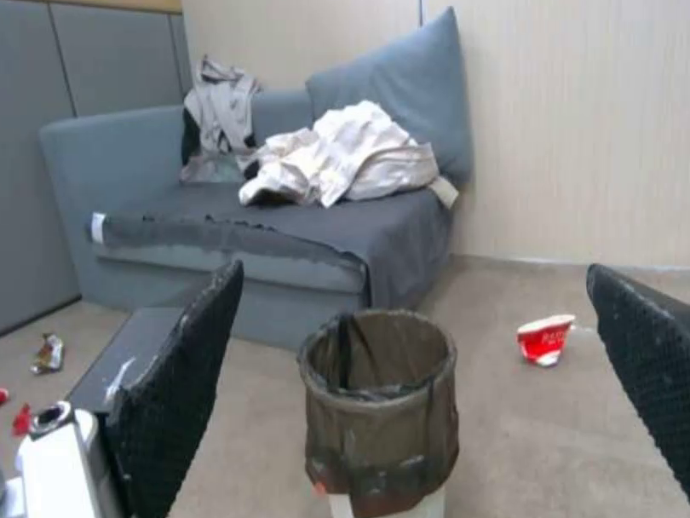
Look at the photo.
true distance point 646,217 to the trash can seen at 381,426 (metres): 1.28
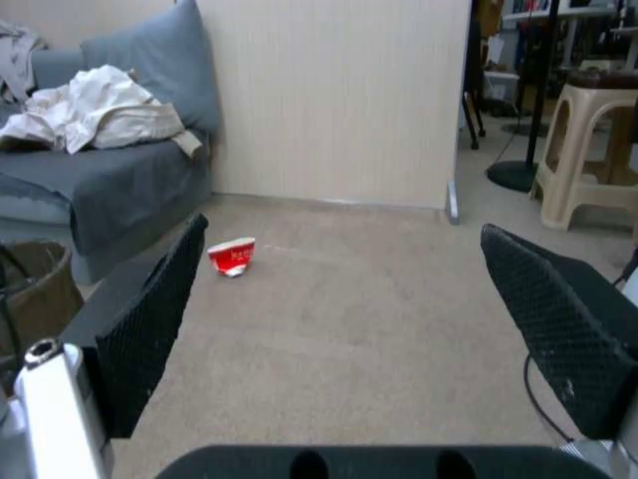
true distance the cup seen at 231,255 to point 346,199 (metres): 0.67
